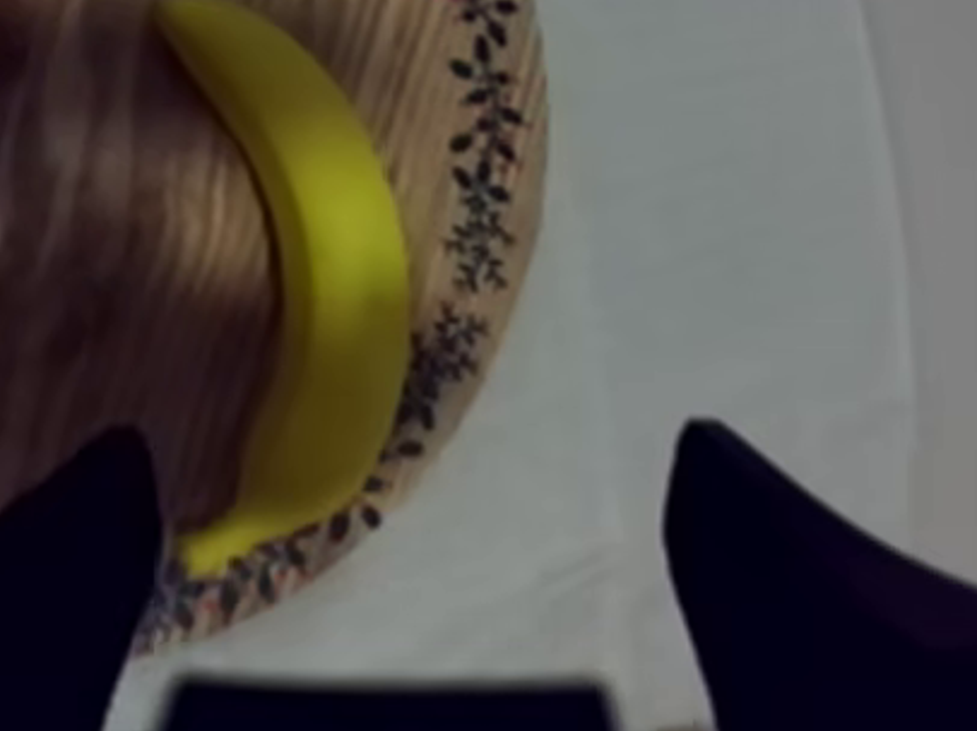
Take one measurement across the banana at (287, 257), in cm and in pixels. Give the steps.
Real size ≈ 12.3 cm
Opposite edges: (278, 28), (298, 528)
Apparent size = √((298 - 278)² + (528 - 28)²) = 500 px
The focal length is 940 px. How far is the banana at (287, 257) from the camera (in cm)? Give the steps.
Depth = focal length · real size / apparent size = 940 · 12.3 / 500 = 23.1 cm
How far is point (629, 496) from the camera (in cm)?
31.6
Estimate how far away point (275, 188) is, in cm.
22.4
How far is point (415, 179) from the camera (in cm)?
26.2
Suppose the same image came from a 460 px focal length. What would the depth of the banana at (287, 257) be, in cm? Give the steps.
Depth = focal length · real size / apparent size = 460 · 12.3 / 500 = 11.3 cm
